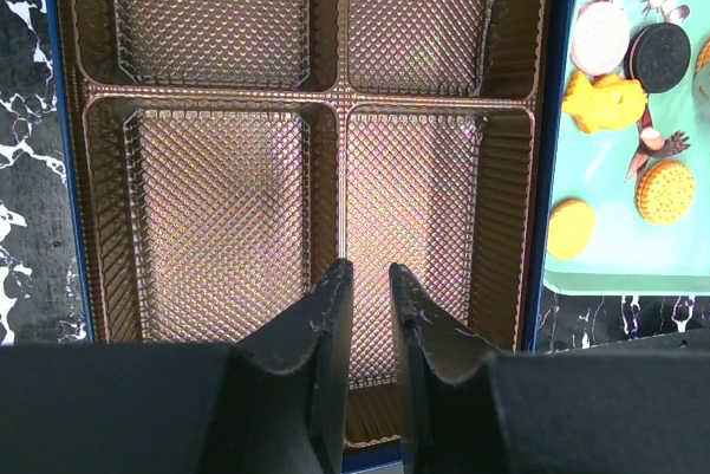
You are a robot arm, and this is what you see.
Q: Which side of the image, right or left, is nearer to the black cookie at (657, 59)?
A: right
Q: To lose sight of the mint-green tray at (631, 257) as quickly as possible by panning, which way should the camera go, right or left?
A: left
Q: Splitting the image down the middle, would the left piece hold more or less of the black cookie at (657, 59) than the right piece?
A: less
